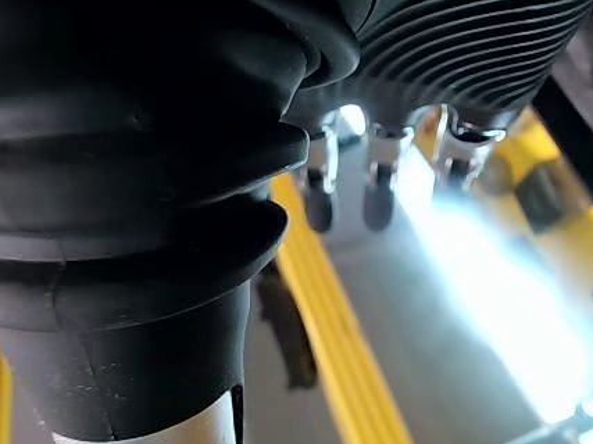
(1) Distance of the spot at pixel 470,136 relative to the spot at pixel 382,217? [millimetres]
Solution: 48
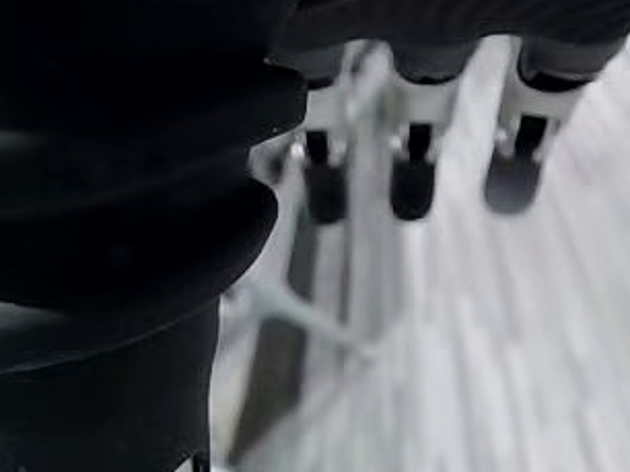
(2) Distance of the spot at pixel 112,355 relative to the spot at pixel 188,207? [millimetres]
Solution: 17
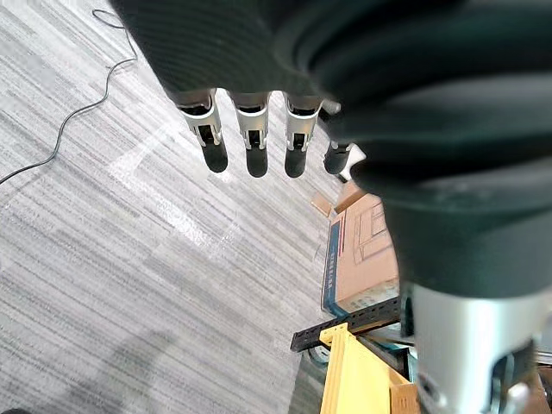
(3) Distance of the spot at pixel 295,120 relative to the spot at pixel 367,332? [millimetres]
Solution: 610
